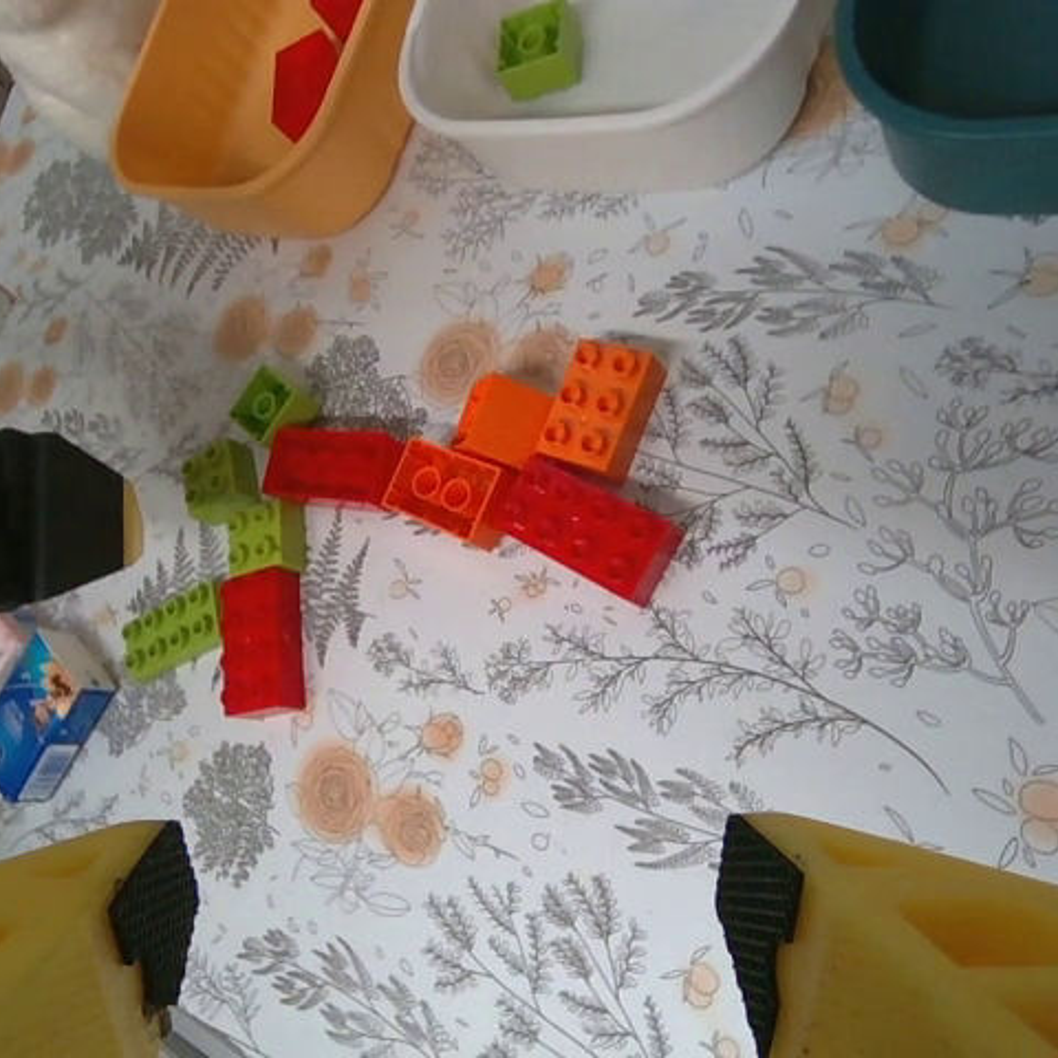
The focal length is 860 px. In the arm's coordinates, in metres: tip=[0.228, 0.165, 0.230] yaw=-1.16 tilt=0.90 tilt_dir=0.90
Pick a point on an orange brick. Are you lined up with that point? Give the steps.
Orange brick: pixel (508, 413)
Spot straight below the gripper: (808, 825)
Offset right in the image ≈ -0.085 m
Offset up in the image ≈ 0.155 m
Image right, in the arm's axes = (cos(yaw), sin(yaw)) = (cos(-1.16), sin(-1.16)) = (0.399, -0.917)
Image up, in the arm's axes = (-sin(yaw), cos(yaw)) = (0.917, 0.399)
Move = offset right × image right + offset up × image up = -0.085 × (0.399, -0.917) + 0.155 × (0.917, 0.399) = (0.108, 0.140) m
Goal = tip + move = (0.228, 0.165) + (0.108, 0.140) = (0.336, 0.305) m
Distance to move = √(0.108² + 0.140²) = 0.177 m
Lined up (within 0.02 m)? 0.177 ≥ 0.02, so no
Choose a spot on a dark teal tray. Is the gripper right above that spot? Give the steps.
Dark teal tray: pixel (962, 100)
Spot straight below the gripper: (808, 825)
Offset right in the image ≈ 0.087 m
Offset up in the image ≈ 0.238 m
Image right, in the arm's axes = (cos(yaw), sin(yaw)) = (cos(-1.16), sin(-1.16)) = (0.399, -0.917)
Image up, in the arm's axes = (-sin(yaw), cos(yaw)) = (0.917, 0.399)
Move = offset right × image right + offset up × image up = 0.087 × (0.399, -0.917) + 0.238 × (0.917, 0.399) = (0.253, 0.015) m
Goal = tip + move = (0.228, 0.165) + (0.253, 0.015) = (0.481, 0.180) m
Distance to move = √(0.253² + 0.015²) = 0.253 m
Lined up (within 0.02 m)? 0.253 ≥ 0.02, so no
